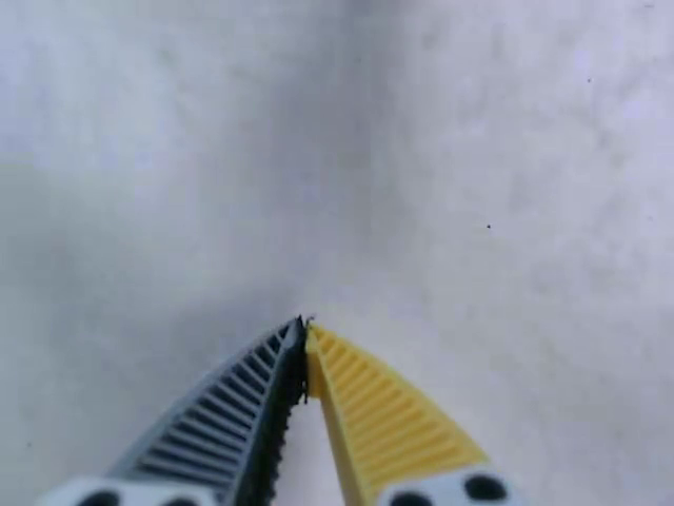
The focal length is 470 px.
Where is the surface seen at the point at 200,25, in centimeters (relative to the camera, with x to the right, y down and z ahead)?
(-5.4, -8.9, 18.6)

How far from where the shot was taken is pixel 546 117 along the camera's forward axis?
0.168 m

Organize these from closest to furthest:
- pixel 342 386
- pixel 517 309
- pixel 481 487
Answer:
pixel 481 487 → pixel 342 386 → pixel 517 309

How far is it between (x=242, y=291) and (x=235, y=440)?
0.080 metres

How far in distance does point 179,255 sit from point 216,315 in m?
0.026

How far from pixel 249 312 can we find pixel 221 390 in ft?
0.204

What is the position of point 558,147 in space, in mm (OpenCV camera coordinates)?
(76, -37, 165)

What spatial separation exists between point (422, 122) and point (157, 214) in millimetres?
101

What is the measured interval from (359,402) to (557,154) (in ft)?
0.381

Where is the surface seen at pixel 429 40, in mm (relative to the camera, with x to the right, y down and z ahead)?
(33, -79, 177)

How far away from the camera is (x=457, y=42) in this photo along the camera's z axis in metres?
0.176

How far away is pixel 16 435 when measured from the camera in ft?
0.529

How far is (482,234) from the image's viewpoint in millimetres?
161

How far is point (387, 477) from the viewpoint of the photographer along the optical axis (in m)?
0.082

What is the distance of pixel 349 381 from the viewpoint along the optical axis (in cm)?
10.7

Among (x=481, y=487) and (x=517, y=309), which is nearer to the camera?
(x=481, y=487)

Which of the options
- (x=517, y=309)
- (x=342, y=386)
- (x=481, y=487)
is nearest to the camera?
(x=481, y=487)

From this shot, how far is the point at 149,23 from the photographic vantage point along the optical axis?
187 mm

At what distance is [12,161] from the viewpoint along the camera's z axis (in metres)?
0.179

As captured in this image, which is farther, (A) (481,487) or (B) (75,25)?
(B) (75,25)

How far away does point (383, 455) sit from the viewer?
8.7 centimetres

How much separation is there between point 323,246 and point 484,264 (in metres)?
0.055

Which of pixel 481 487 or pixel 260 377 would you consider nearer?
pixel 481 487
